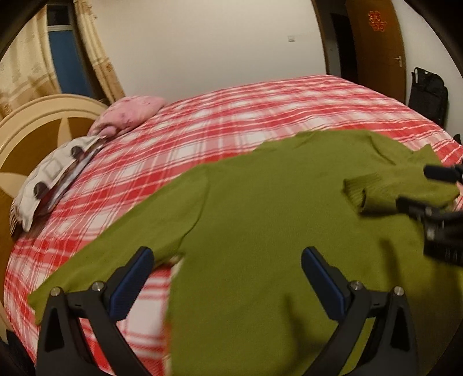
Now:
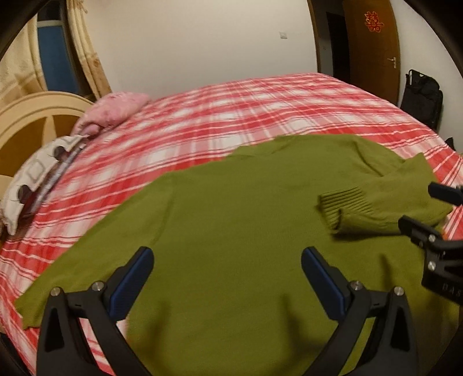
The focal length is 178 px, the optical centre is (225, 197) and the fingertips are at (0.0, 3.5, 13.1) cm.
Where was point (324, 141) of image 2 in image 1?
[342, 136]
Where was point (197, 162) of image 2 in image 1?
[225, 156]
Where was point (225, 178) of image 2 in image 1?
[256, 168]
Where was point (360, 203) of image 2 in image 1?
[379, 186]
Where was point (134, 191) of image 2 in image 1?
[164, 183]
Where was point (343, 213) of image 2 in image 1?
[366, 193]
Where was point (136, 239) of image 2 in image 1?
[172, 224]
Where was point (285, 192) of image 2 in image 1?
[313, 179]
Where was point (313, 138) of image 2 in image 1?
[331, 133]
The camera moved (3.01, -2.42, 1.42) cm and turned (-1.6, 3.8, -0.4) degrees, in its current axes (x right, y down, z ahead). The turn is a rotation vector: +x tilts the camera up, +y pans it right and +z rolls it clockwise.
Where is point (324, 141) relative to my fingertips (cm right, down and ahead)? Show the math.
Same point in image 1: (342, 136)
Lens distortion: too large to triangulate
Depth ≈ 26.6 cm
Right of the camera ≈ 17.4 cm
Down from the camera ≈ -9.8 cm
From the fingertips = (right, down, depth) − fingertips = (17.4, -9.8, 26.6) − (0.0, 3.5, 13.1) = (17.4, -13.3, 13.5) cm
Would the fingertips close on that exact spot? no
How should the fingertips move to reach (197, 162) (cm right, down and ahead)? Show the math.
Same point in image 1: (225, 156)
Lens distortion: too large to triangulate
Depth ≈ 31.9 cm
Right of the camera ≈ -5.3 cm
Down from the camera ≈ -6.4 cm
From the fingertips = (right, down, depth) − fingertips = (-5.3, -6.4, 31.9) − (0.0, 3.5, 13.1) = (-5.3, -9.9, 18.8) cm
Would the fingertips close on that exact spot? no
